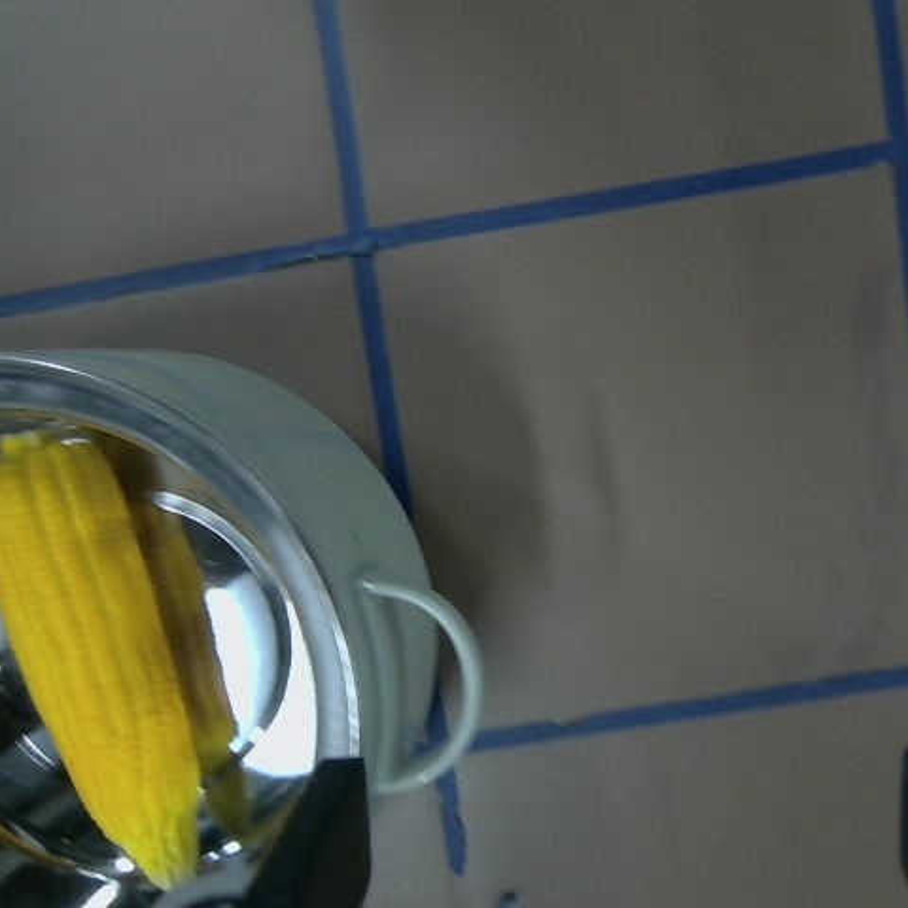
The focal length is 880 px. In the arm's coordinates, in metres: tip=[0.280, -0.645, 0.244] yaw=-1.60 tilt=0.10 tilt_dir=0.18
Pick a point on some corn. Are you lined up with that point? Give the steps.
Corn: pixel (99, 619)
Spot straight below the gripper: (606, 578)
Offset right in the picture ≈ -0.181 m
Offset up in the picture ≈ 0.002 m
Picture right, in the arm's axes = (cos(yaw), sin(yaw)) = (cos(-1.60), sin(-1.60)) = (-0.029, -1.000)
Picture up, in the arm's axes = (-sin(yaw), cos(yaw)) = (1.000, -0.029)
Move = offset right * picture right + offset up * picture up = -0.181 * (-0.029, -1.000) + 0.002 * (1.000, -0.029) = (0.007, 0.181) m
Target = tip + move = (0.280, -0.645) + (0.007, 0.181) = (0.287, -0.464) m
Distance to move = sqrt(0.007^2 + 0.181^2) = 0.181 m
Lined up (within 0.02 m)? 0.181 >= 0.02, so no
